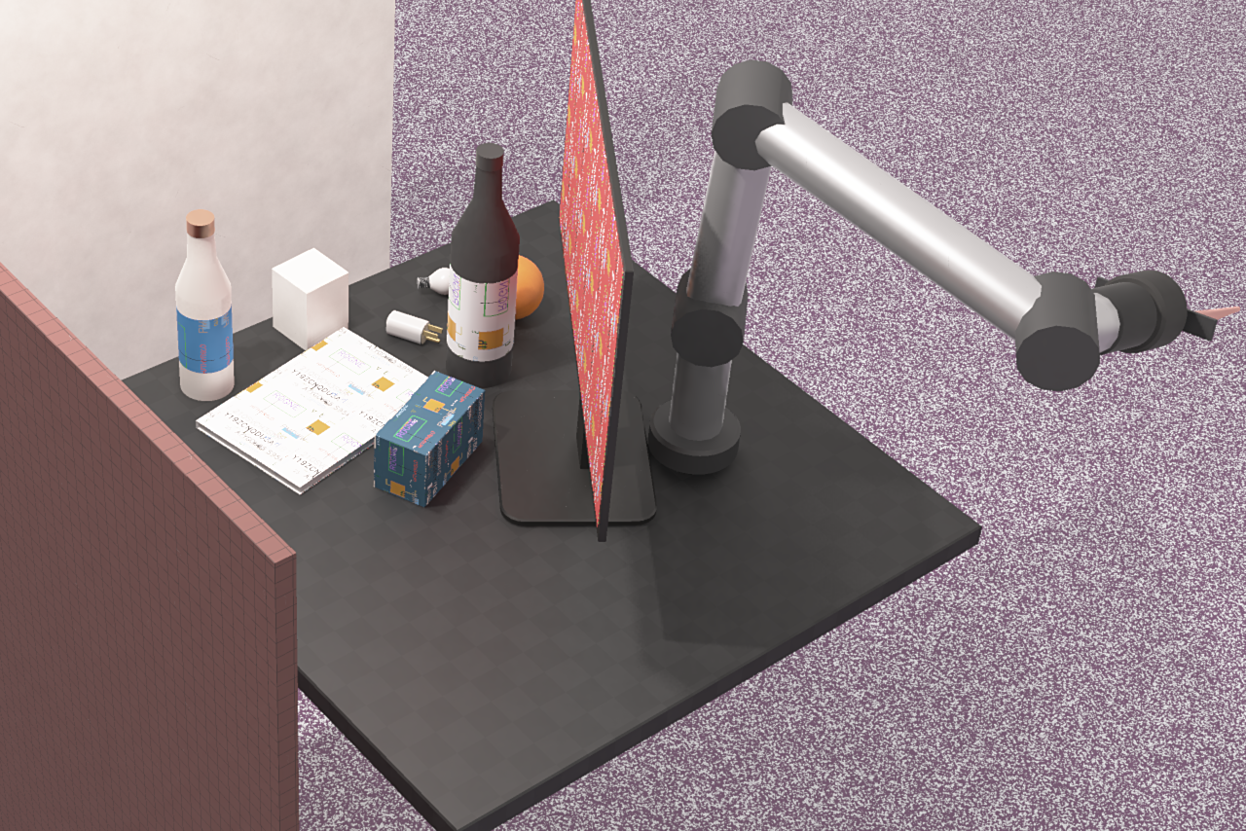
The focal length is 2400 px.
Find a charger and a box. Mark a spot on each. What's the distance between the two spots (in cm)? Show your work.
Charger: at (411, 328), depth ≈ 277.9 cm
Box: at (428, 438), depth ≈ 255.2 cm
Difference in the image plane ≈ 13.1 cm
Depth difference = 277.9 - 255.2 = 22.7 cm
Straight-line distance = √(difference in the image plane² + depth difference²) = √(13.1² + 22.7²) = 26.2 cm
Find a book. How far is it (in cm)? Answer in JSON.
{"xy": [314, 410], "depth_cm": 267.1}
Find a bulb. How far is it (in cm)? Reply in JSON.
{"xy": [436, 281], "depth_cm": 285.0}
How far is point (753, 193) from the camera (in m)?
2.436
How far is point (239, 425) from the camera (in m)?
2.641
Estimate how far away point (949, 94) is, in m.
4.938
